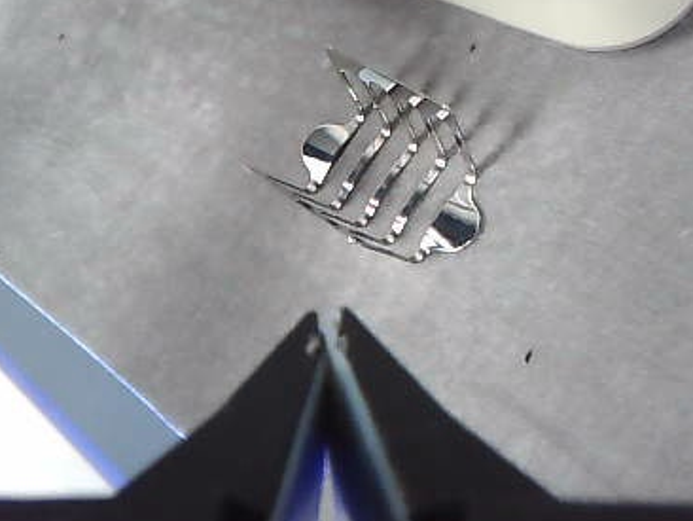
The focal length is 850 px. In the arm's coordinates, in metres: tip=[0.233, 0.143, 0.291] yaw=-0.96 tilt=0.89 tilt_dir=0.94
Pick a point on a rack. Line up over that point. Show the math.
Rack: pixel (385, 179)
Going straight down, the gripper lands at: (576, 517)
Gap right in the picture ≈ -0.076 m
Gap up in the picture ≈ 0.165 m
Picture right, in the arm's axes = (cos(yaw), sin(yaw)) = (cos(-0.96), sin(-0.96)) = (0.574, -0.819)
Picture up, in the arm's axes = (-sin(yaw), cos(yaw)) = (0.819, 0.574)
Move = gap right * picture right + gap up * picture up = -0.076 * (0.574, -0.819) + 0.165 * (0.819, 0.574) = (0.092, 0.157) m
New position = tip + move = (0.233, 0.143) + (0.092, 0.157) = (0.325, 0.300) m
Length of the move = sqrt(0.092^2 + 0.157^2) = 0.182 m
Lined up before moving (within 0.02 m)? 0.182 >= 0.02, so no
